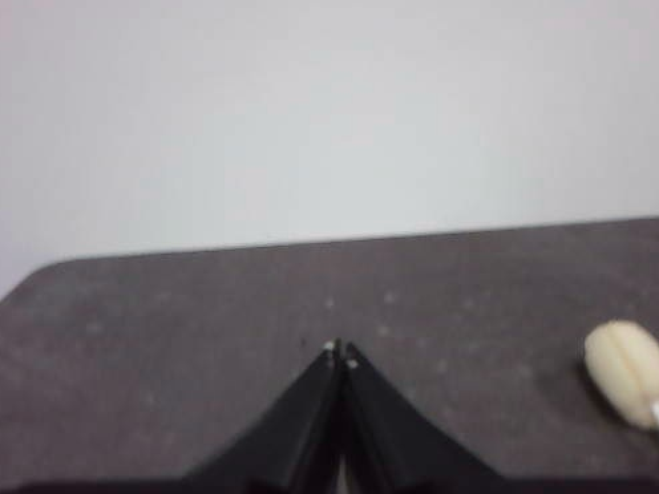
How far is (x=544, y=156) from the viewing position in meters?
0.787

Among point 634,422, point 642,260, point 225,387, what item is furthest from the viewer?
point 642,260

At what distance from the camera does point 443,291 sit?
0.652 m

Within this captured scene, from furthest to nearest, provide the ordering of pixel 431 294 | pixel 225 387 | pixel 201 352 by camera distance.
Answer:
pixel 431 294
pixel 201 352
pixel 225 387

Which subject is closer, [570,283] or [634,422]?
[634,422]

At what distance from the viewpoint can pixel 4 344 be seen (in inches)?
23.83

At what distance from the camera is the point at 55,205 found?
78.3cm

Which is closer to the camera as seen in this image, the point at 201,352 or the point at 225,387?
the point at 225,387

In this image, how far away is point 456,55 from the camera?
2.404ft

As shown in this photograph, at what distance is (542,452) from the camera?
15.99 inches

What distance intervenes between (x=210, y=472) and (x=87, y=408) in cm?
46.0

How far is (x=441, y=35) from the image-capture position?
2.372 feet

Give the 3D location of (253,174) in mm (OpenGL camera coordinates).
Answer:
(-99, 94, -779)

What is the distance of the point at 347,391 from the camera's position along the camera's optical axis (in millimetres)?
109

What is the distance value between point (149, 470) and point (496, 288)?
1.305 feet

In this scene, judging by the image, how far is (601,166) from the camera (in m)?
0.796

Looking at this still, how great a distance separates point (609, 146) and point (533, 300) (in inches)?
11.68

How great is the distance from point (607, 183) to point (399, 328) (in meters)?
0.414

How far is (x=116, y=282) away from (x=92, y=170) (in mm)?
148

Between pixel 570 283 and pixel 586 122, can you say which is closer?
pixel 570 283

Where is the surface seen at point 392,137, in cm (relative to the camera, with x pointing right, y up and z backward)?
(8.1, 14.0, -76.9)

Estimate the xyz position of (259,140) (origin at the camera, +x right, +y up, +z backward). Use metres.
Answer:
(-0.088, 0.135, -0.763)

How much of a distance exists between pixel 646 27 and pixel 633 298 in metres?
0.352
